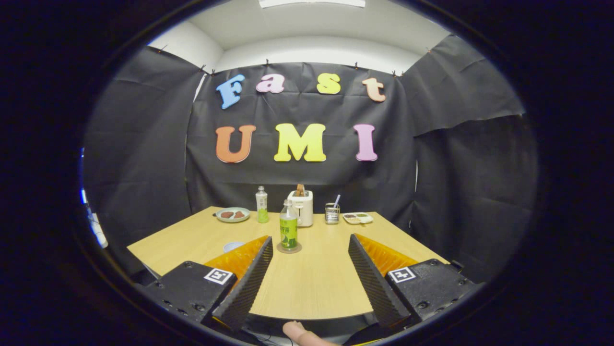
[request] Distance from camera to the wooden table @ column 312, row 283: does it exceed 180 millimetres?
[reply] yes
[request] The plate @ column 232, row 214: more than 400 millimetres from the lens or not?
[reply] yes
[request] The small tray @ column 358, row 218 closer than the spot at column 241, row 228?
[reply] no
